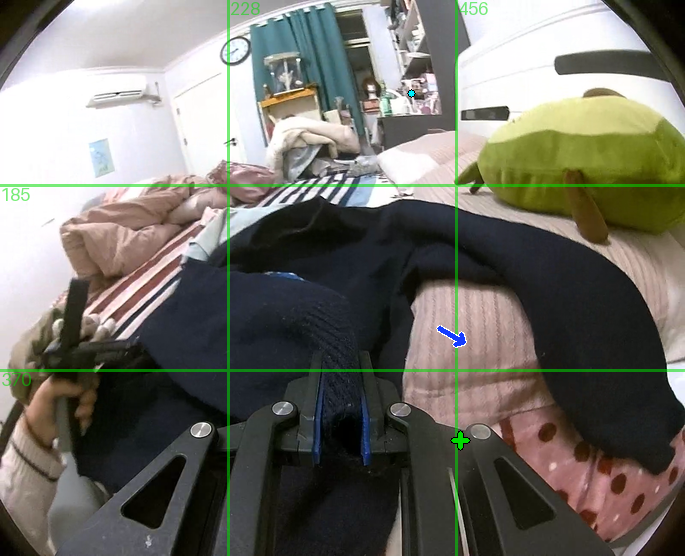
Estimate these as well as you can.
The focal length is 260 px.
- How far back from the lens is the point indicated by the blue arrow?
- Estimated at 18.7 centimetres.
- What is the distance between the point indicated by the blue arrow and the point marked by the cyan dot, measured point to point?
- The distance is about 219.6 centimetres.
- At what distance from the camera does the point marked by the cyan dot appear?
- Approximately 159.6 centimetres.
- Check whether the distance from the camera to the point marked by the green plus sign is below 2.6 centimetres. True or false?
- False
